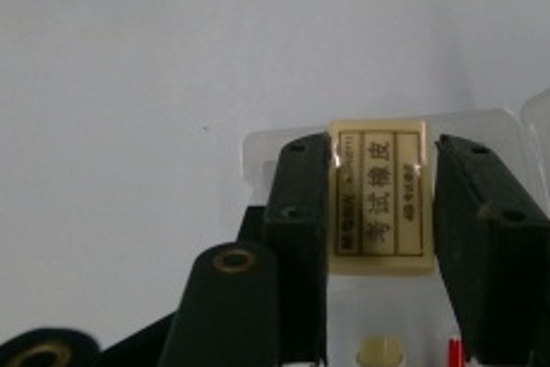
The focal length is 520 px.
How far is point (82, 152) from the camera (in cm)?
15.7
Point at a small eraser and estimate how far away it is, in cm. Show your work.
Position in the image: (378, 176)
Edges: (381, 121), (381, 274)
Size in the image = 274 − 121 = 153 px
Real size ≈ 2.7 cm
Depth = focal length × real size / size in the image = 520 × 2.7 / 153 = 9.2 cm
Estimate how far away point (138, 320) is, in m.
0.140
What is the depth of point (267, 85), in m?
0.162
